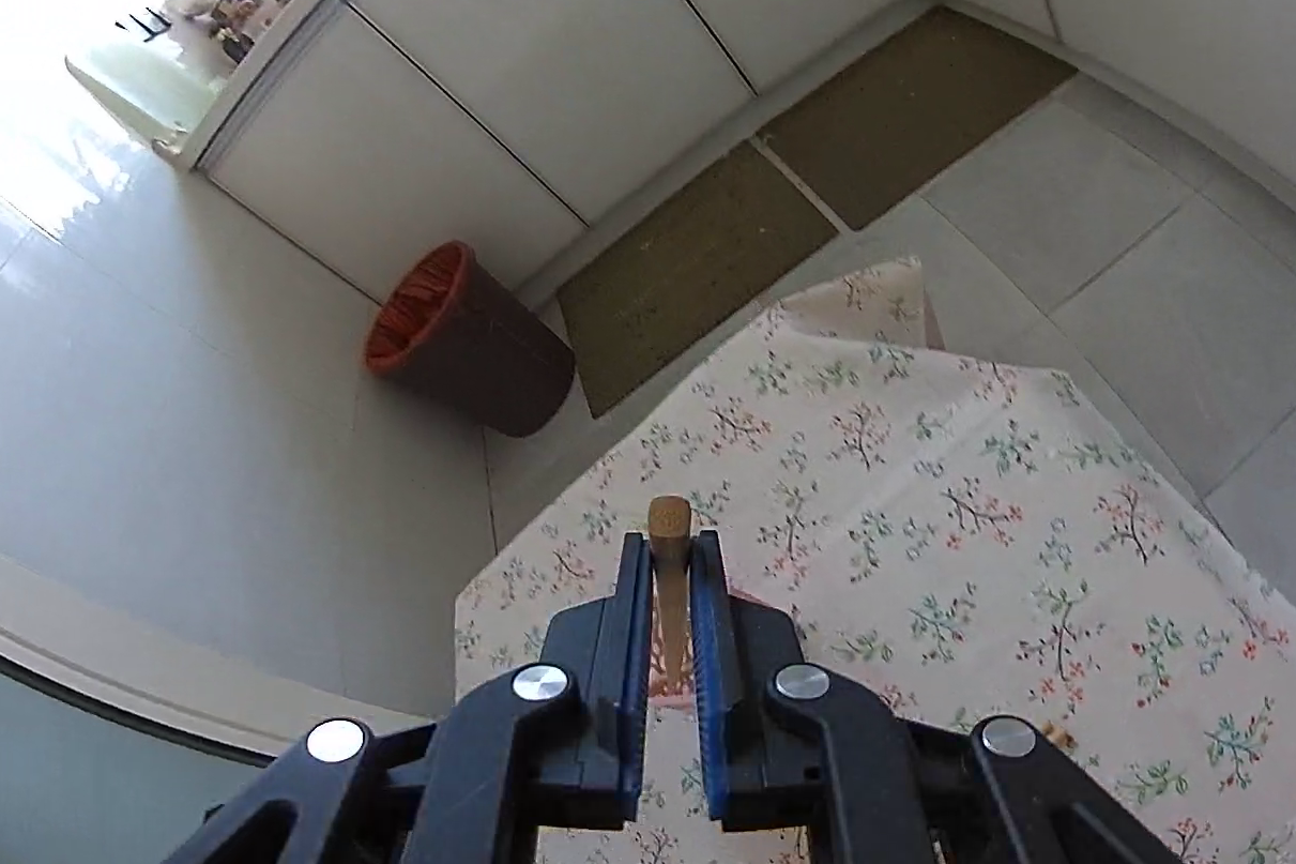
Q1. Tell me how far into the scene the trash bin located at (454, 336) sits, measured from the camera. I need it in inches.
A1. 38.3

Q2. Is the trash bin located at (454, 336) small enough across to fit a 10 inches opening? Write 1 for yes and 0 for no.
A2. 1

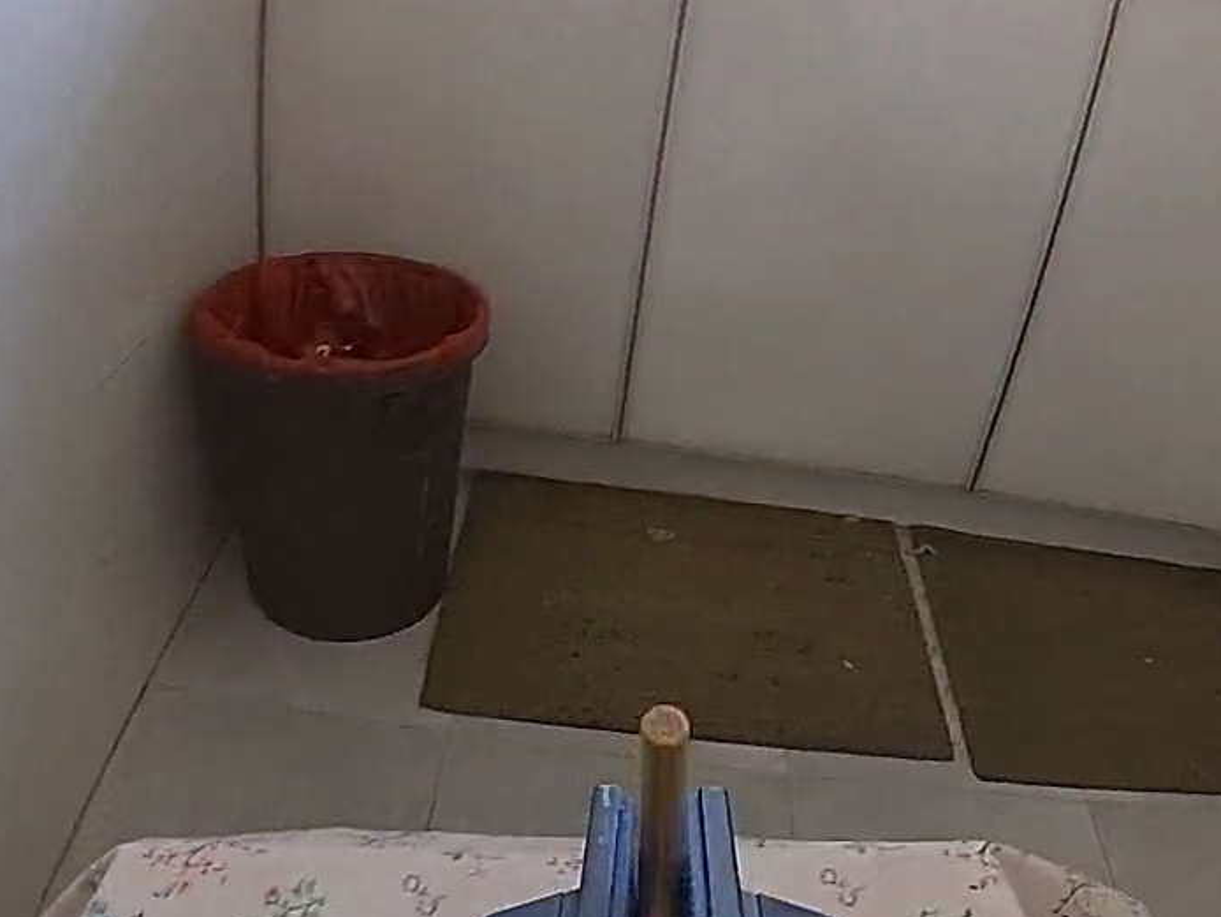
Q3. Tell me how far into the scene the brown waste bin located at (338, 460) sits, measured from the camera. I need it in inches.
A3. 34.2

